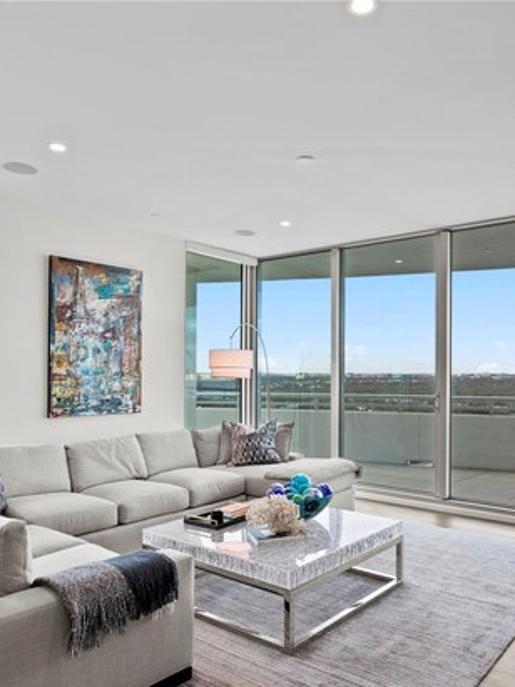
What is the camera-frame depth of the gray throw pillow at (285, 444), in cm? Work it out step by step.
Edge pixels: (285, 422), (283, 462)
Real size across the view ≈ 38.7 cm
Size in pixels = √((285 − 283)² + (462 − 422)²) = 40 px
Focal length ≈ 570 px
Distance from the camera = focal length × real size ÷ size in pixels = 570 × 38.7 ÷ 40 = 551.5 cm
